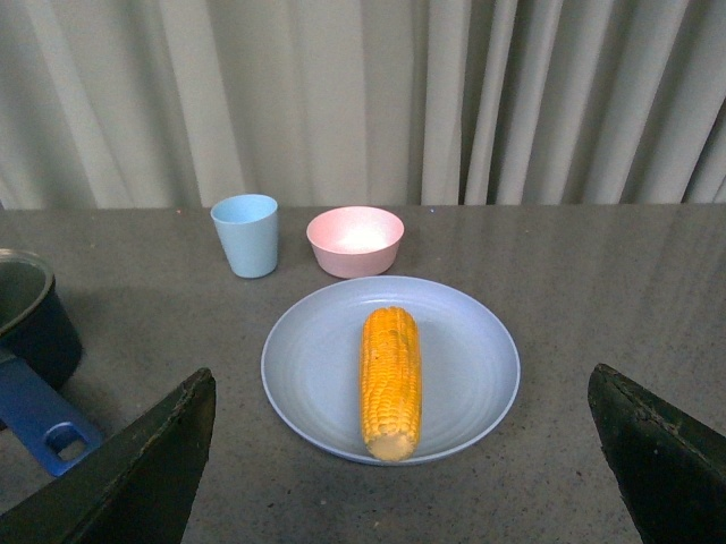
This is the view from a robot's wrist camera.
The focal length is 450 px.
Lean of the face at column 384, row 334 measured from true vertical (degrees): 78
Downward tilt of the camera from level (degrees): 33
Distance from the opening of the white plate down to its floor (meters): 0.025
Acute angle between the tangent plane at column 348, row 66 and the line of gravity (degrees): 4
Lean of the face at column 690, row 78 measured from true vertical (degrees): 4
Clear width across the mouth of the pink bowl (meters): 0.109
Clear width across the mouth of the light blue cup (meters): 0.072
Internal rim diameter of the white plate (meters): 0.214
